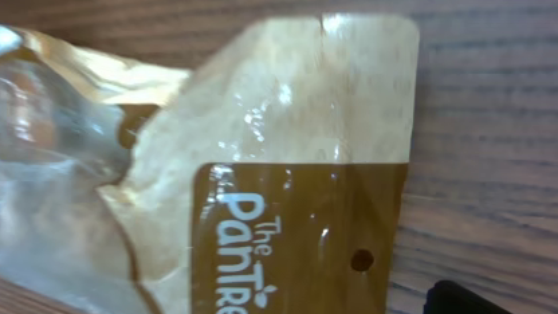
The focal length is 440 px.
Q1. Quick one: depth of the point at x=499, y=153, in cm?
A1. The camera is 16.1cm from the point at x=499, y=153.

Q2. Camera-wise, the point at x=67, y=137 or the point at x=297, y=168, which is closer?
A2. I'd say the point at x=297, y=168.

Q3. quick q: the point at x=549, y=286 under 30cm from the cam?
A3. yep

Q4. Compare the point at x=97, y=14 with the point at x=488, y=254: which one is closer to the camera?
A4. The point at x=488, y=254.

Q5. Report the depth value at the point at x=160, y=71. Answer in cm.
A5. Looks like 17.9cm.

